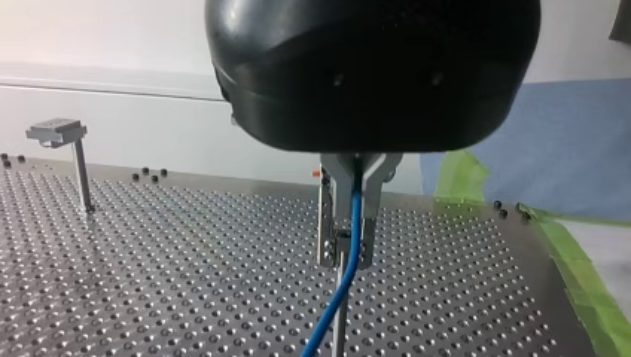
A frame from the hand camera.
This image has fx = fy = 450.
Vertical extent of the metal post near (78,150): 8.6 centimeters.
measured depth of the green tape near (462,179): 67.2 centimeters.
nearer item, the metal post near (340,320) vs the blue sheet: The metal post.
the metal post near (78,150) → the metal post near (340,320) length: 41.0 centimeters.
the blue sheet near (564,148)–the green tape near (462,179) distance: 30.1 centimeters.
